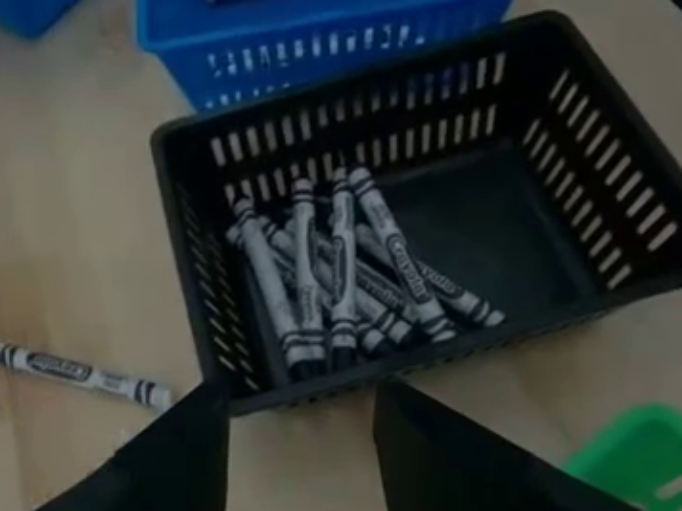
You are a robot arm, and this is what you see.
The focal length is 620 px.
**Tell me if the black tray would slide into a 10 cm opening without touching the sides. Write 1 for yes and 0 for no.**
0

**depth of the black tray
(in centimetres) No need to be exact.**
about 20 cm

